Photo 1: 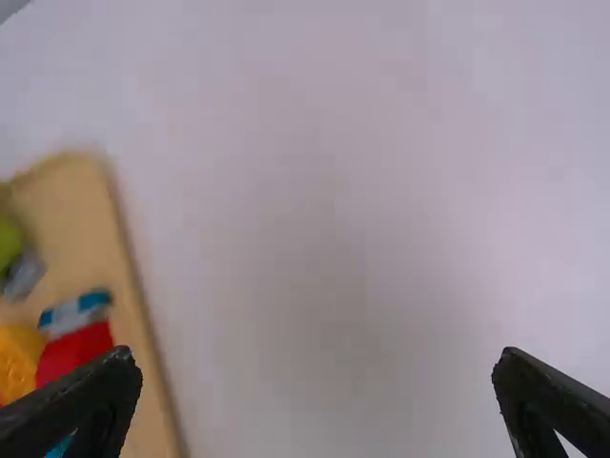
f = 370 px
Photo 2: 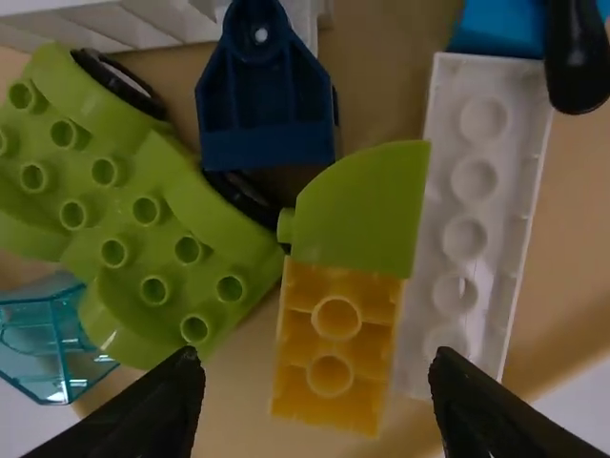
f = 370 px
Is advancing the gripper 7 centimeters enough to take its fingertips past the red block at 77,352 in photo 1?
No
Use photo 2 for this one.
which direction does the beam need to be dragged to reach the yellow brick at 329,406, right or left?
left
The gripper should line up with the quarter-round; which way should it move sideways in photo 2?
right
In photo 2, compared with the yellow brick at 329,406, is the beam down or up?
up
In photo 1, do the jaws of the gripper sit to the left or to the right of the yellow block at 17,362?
right
